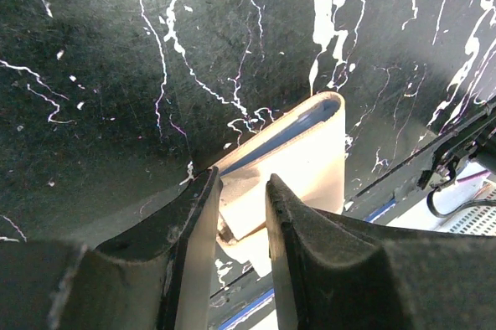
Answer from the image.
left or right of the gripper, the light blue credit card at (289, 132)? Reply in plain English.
With respect to the fingers, the light blue credit card at (289, 132) is located on the right.

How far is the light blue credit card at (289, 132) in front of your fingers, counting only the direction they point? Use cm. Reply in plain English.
Only counting the approach direction, the light blue credit card at (289, 132) is forward of the fingertip plane by 2 cm.

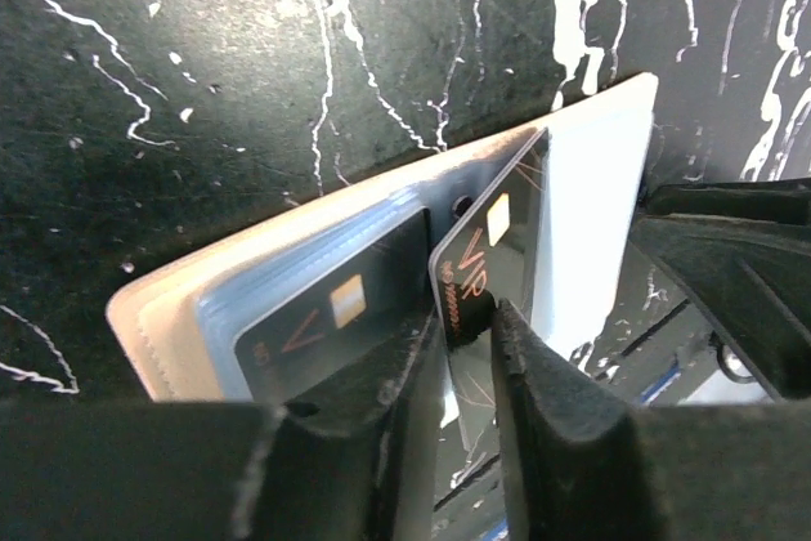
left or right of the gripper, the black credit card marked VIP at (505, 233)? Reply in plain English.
With respect to the fingers, the black credit card marked VIP at (505, 233) is located on the right.

